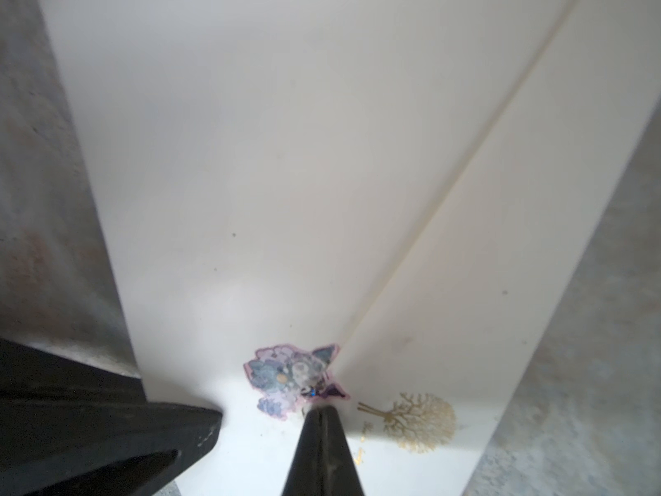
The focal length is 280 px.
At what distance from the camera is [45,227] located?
0.09m

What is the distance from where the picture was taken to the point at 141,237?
0.09 metres

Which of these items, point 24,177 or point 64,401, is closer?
point 64,401

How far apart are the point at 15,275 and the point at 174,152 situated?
3.76 inches

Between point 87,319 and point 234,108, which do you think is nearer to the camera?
point 234,108

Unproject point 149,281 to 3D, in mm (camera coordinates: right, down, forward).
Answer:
(-62, 11, 90)

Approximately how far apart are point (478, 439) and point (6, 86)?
0.558 feet

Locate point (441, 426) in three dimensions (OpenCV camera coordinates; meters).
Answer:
(0.035, 0.053, 0.086)

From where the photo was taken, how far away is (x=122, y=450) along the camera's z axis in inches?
2.72

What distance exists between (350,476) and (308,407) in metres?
0.04

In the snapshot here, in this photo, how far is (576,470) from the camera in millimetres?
82

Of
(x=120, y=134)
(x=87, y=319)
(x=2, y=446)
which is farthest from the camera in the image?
(x=87, y=319)

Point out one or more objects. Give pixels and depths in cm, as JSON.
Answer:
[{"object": "envelope", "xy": [276, 172], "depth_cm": 7.0}]

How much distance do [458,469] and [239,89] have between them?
124mm

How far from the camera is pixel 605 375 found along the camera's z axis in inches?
2.82

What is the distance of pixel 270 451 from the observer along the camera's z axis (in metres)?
0.10

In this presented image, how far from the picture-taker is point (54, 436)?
0.184ft

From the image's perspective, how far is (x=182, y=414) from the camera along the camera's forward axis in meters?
0.09
